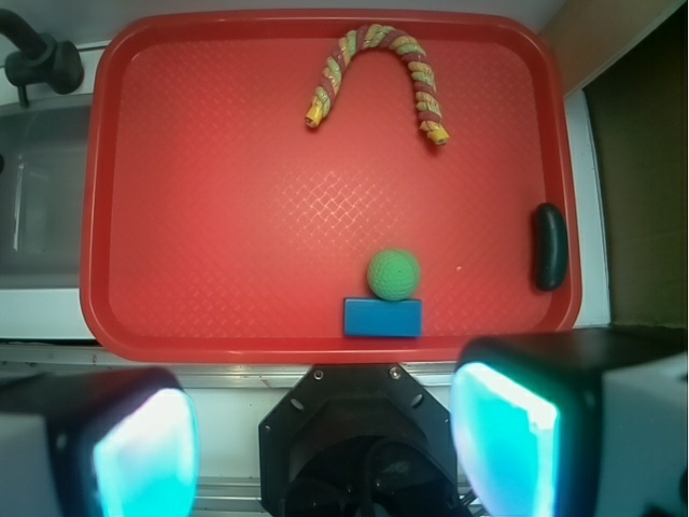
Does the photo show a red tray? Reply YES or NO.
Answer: YES.
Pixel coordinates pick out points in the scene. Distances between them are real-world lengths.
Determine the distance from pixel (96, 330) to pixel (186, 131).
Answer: 0.184 m.
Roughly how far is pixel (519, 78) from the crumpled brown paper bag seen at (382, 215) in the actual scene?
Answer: This image doesn't seem to have a crumpled brown paper bag in it.
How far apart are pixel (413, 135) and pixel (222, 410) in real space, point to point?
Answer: 0.286 m.
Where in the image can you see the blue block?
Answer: (382, 318)
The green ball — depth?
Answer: 0.279 m.
